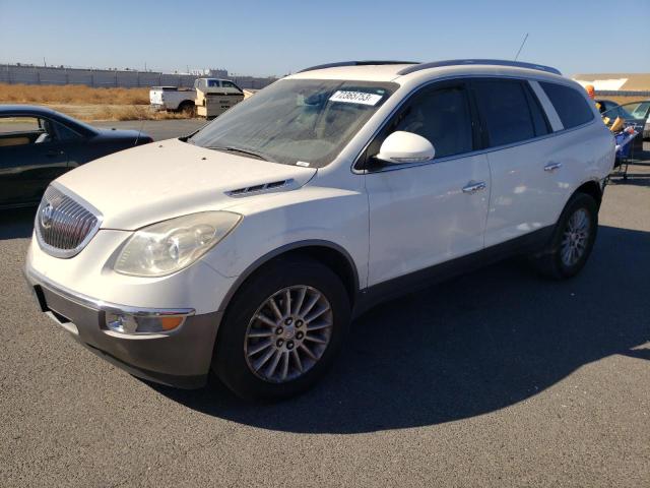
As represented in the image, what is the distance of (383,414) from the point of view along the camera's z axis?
299 centimetres

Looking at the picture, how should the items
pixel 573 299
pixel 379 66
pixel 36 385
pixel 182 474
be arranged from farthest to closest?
pixel 573 299
pixel 379 66
pixel 36 385
pixel 182 474

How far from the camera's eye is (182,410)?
9.71ft

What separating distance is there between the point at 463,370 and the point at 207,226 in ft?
6.38

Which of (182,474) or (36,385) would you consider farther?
(36,385)

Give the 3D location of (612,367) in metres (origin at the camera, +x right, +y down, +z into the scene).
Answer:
(1.96, 0.84, 3.64)

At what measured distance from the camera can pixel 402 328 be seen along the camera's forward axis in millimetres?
4090

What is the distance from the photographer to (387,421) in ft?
9.60

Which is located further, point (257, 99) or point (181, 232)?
point (257, 99)

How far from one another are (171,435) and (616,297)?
408 cm

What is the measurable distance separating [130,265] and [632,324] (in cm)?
386

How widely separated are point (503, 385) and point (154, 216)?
2301 millimetres

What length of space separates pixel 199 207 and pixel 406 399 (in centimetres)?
163

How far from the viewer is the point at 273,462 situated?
2586mm

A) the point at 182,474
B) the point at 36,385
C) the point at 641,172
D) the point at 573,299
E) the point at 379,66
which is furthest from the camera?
the point at 641,172

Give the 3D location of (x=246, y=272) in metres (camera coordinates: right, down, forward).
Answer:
(-0.40, 0.15, 2.69)

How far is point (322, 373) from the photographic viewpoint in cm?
320

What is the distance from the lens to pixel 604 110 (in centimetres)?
1388

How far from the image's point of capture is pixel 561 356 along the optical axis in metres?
3.74

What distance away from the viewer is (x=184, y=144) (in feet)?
13.0

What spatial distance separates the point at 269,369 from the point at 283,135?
5.09ft

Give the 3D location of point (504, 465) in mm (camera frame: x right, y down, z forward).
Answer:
(881, 1085, 2623)

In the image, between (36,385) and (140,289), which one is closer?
(140,289)
